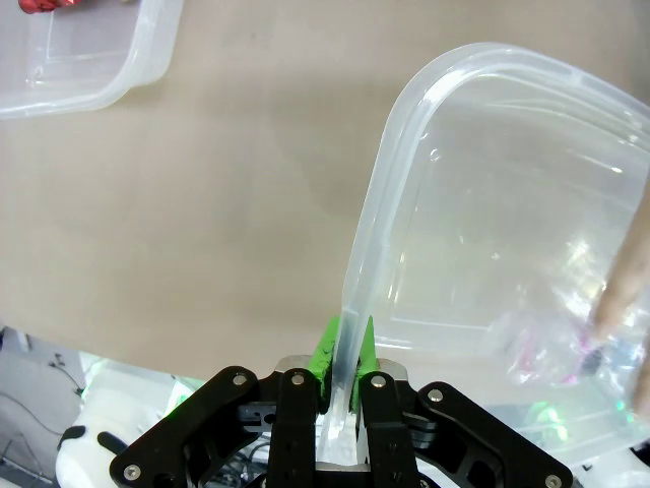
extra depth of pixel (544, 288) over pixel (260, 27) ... 0.087 m
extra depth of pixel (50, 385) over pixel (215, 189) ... 1.194 m
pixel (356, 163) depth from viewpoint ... 0.294 m
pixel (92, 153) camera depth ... 0.278 m
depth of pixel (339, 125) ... 0.282 m
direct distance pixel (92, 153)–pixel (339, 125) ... 0.221 m
